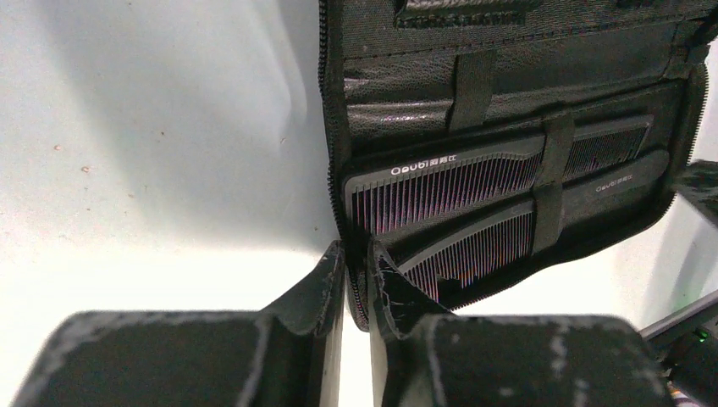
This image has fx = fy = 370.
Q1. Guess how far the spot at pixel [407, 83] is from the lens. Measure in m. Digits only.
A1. 0.126

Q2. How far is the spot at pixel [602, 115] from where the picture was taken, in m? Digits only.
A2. 0.176

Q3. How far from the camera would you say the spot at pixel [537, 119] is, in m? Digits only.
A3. 0.158

